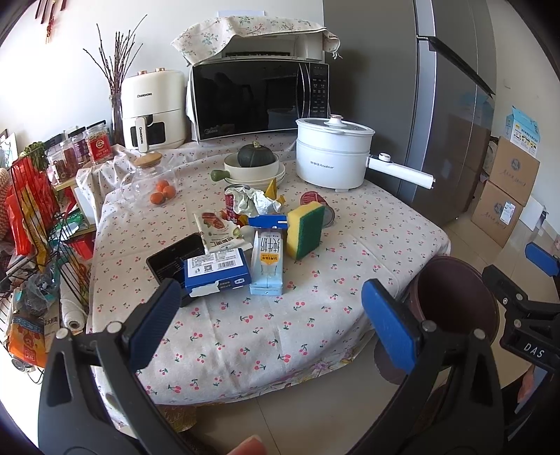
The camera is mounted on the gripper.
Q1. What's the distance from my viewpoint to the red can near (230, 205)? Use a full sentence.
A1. The photo places the red can near (230, 205) at a depth of 410 millimeters.

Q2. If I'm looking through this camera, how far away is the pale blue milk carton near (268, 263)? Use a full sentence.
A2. The distance between the lens and the pale blue milk carton near (268, 263) is 318 millimeters.

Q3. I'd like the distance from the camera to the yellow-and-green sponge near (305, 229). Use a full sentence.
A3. The yellow-and-green sponge near (305, 229) appears at a camera distance of 329 millimeters.

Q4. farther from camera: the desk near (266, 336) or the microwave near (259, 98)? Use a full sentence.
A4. Checking the desk near (266, 336) against the microwave near (259, 98), the farther from the camera turns out to be the microwave.

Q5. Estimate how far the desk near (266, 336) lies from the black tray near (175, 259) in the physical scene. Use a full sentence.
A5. As the crow flies, the black tray near (175, 259) to the desk near (266, 336) is 214 millimeters.

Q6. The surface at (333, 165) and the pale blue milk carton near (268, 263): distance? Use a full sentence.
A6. The distance of the surface at (333, 165) from the pale blue milk carton near (268, 263) is about 340 millimeters.

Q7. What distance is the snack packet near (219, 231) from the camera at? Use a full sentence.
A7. Measured from the camera, the snack packet near (219, 231) is 362 millimeters away.

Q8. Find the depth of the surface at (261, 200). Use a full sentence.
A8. The z-distance from the camera to the surface at (261, 200) is 352 millimeters.

